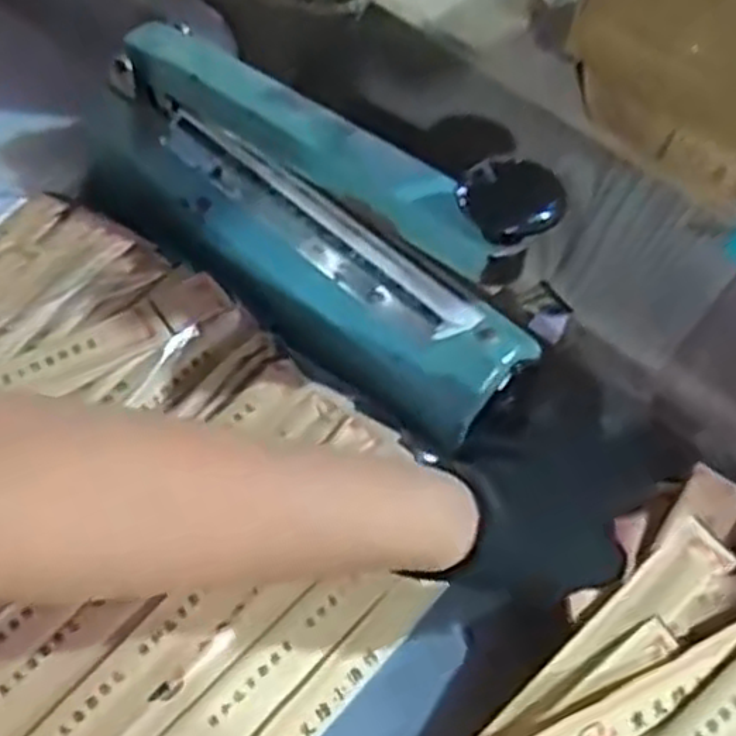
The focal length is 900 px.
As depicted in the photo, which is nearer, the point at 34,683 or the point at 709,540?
the point at 34,683

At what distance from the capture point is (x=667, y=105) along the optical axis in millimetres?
522

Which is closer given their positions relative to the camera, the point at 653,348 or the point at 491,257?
the point at 491,257

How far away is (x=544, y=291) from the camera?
1.941ft

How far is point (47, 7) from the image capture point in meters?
0.64

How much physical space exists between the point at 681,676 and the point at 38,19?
1.927 ft

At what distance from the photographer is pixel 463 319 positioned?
46.6cm

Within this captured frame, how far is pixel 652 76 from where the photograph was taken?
516 mm

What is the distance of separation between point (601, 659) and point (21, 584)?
0.26m

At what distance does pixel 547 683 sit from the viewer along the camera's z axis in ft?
1.37

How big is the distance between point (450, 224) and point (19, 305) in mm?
244

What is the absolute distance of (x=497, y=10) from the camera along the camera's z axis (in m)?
0.66

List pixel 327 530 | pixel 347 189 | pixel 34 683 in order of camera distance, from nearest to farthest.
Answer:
pixel 327 530
pixel 34 683
pixel 347 189

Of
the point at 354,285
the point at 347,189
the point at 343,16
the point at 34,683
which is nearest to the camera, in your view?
the point at 34,683

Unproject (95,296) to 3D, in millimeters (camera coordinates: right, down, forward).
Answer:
(-153, -40, 490)

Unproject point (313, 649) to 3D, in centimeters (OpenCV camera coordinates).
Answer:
(-2.7, 13.6, 42.5)

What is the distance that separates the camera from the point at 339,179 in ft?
1.45

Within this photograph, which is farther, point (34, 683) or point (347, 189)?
point (347, 189)

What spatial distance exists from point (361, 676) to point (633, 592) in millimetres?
135

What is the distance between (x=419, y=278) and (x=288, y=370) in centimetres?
8.6

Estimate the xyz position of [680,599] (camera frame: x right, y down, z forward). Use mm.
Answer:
(143, 108, 427)

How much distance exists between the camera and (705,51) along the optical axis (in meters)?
0.48

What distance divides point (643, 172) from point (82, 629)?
37.6 centimetres
